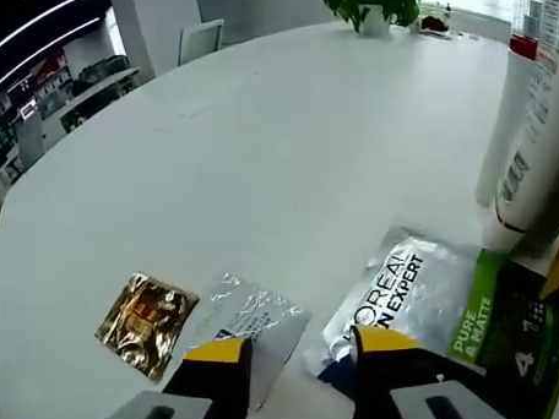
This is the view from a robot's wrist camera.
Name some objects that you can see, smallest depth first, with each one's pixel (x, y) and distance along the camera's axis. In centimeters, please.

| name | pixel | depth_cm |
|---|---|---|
| silver sachet | [414, 286] | 13.2 |
| gold foil sachet | [144, 325] | 13.5 |
| silver sachet | [232, 305] | 14.2 |
| white chair | [200, 41] | 94.9 |

